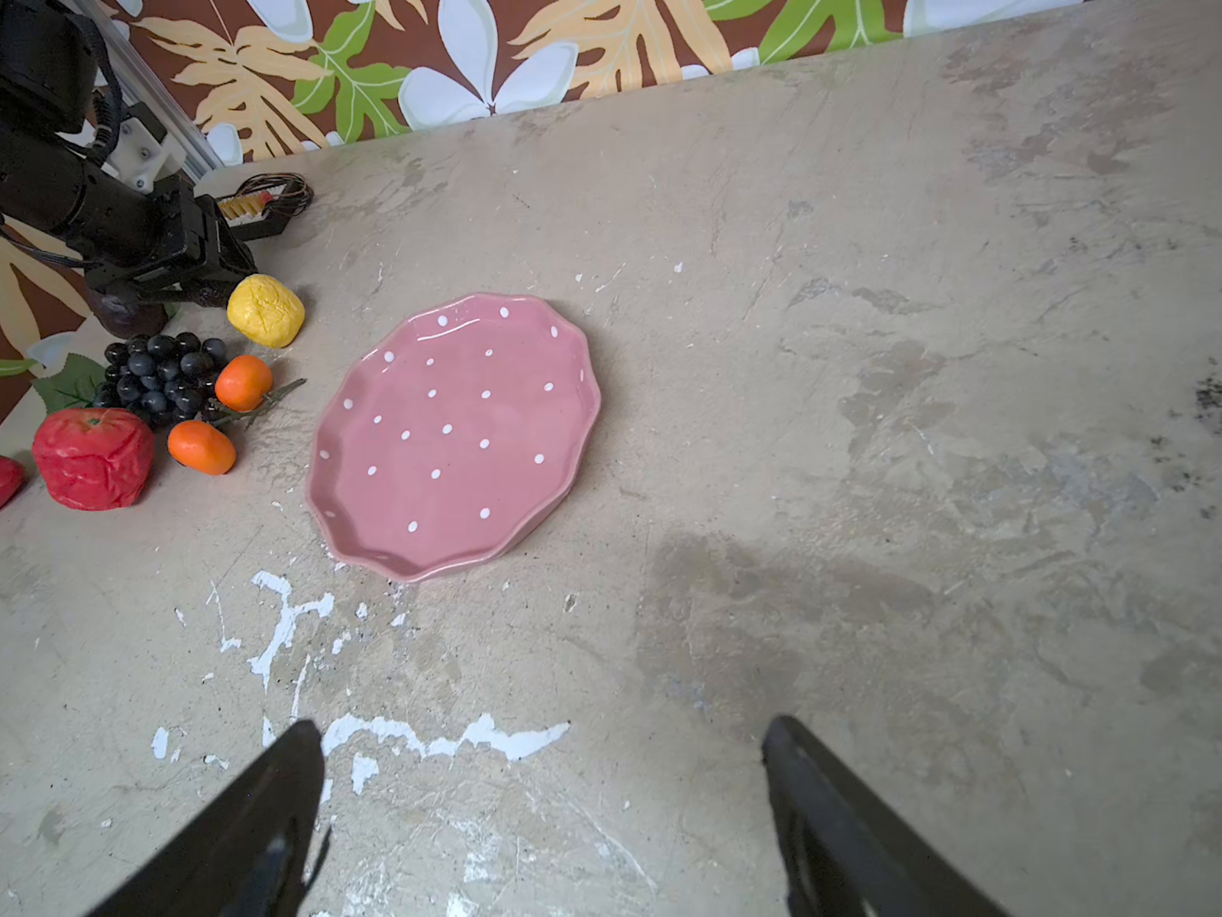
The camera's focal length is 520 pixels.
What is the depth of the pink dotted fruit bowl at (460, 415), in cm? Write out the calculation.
True span ~ 19.2 cm
Edge pixels: (329, 545), (580, 330)
Span in pixels = sqrt((580 - 329)**2 + (545 - 330)**2) = 330 px
Depth = focal length * true span / span in pixels = 520 * 19.2 / 330 = 30.3 cm
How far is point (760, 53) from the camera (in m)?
0.466
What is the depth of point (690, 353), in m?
0.315
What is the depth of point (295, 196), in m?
0.564
